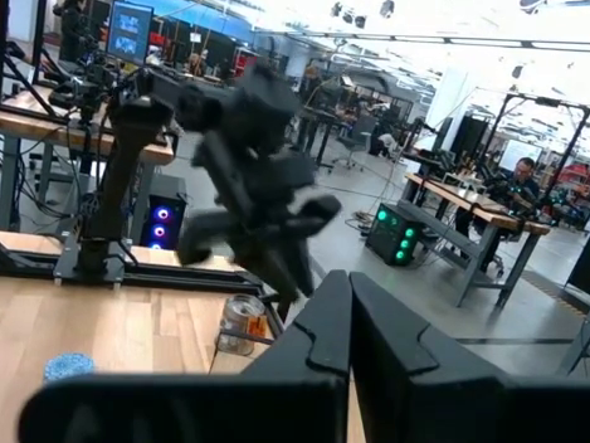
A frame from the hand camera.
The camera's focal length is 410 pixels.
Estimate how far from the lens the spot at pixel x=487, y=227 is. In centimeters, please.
296.9 cm
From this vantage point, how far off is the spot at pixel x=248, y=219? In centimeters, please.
39.4 cm
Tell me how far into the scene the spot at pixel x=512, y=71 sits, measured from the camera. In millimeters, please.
4817 mm
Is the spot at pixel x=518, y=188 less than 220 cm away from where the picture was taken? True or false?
false
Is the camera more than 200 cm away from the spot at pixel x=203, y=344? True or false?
false
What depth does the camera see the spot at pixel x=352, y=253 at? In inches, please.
149.4 in
